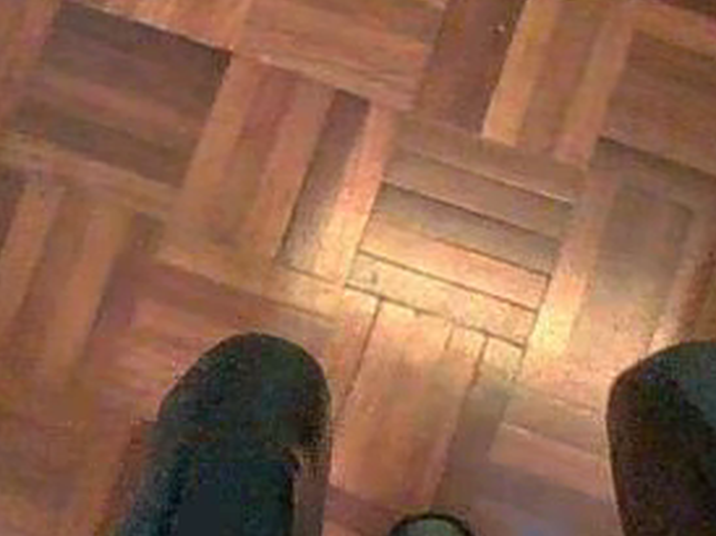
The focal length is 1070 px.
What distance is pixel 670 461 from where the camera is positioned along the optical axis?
0.283 feet

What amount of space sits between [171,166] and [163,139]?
18mm

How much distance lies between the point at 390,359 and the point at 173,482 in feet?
1.931

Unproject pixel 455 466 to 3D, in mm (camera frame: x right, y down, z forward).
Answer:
(61, 123, 649)

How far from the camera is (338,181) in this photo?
0.678 m

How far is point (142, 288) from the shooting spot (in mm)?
673

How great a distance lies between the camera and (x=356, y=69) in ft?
2.255

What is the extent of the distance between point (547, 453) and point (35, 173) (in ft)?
1.212

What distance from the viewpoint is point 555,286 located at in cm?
66.3

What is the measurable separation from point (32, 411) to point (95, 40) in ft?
0.791

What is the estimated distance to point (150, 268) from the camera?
2.214 ft

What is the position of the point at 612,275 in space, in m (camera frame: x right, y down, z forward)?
(0.161, 0.005, 0.663)

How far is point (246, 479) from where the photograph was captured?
0.238ft

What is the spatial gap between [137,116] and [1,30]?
10.7 centimetres

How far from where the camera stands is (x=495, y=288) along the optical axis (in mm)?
664

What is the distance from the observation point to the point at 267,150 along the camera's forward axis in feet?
2.240

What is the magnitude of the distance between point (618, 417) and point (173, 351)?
0.580 metres

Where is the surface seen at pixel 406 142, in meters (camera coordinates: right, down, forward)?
(0.031, -0.079, 0.679)
